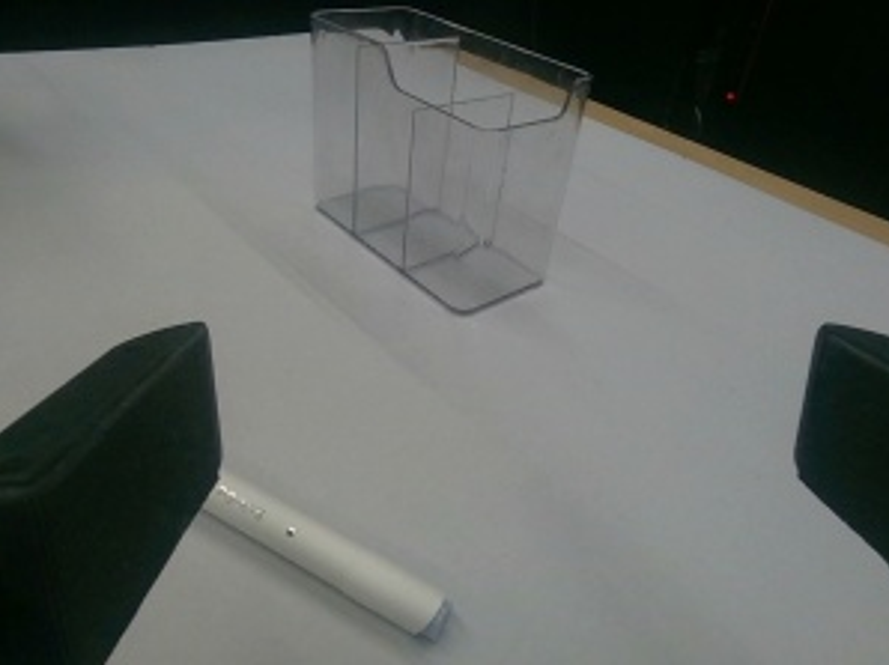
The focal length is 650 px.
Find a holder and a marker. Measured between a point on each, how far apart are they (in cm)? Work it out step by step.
Holder: at (448, 153), depth ≈ 25.8 cm
Marker: at (329, 556), depth ≈ 17.4 cm
Offset across the image ≈ 13.2 cm
Depth offset = 25.8 - 17.4 = 8.4 cm
Distance = √(offset across the image² + depth offset²) = √(13.2² + 8.4²) = 15.6 cm
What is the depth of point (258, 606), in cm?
17.2
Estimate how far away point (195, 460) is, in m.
0.082
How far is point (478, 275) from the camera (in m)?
0.303
